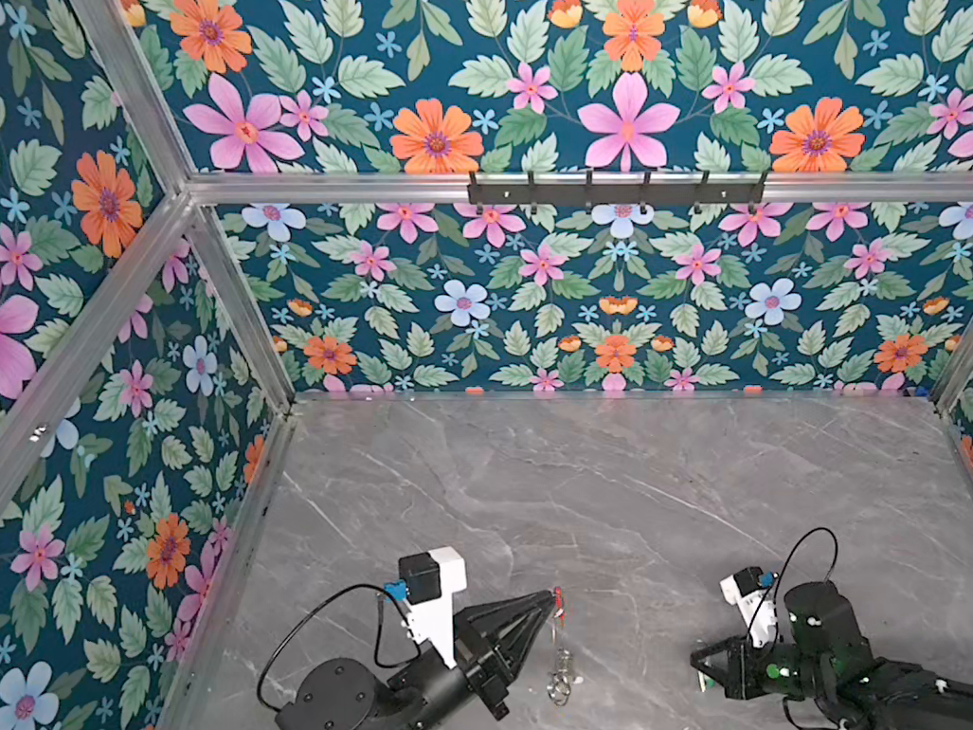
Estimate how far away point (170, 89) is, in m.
0.861
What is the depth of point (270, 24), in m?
0.805
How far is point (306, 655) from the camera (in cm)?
93.4
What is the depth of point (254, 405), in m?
1.200
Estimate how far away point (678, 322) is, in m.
1.151
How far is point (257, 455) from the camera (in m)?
1.202
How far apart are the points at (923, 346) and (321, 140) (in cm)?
99.5
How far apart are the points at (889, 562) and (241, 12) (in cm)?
110.1
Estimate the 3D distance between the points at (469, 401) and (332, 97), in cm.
51.9
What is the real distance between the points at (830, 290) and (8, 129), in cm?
105.3
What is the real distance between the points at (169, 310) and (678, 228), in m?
0.725
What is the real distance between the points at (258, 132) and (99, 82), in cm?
17.0
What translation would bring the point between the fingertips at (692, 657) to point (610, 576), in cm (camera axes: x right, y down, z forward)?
-9.8, -8.1, 12.6
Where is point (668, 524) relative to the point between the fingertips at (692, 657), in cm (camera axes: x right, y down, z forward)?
-0.5, -15.0, 19.5
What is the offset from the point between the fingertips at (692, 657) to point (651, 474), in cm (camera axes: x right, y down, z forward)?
-2.6, -22.6, 24.7
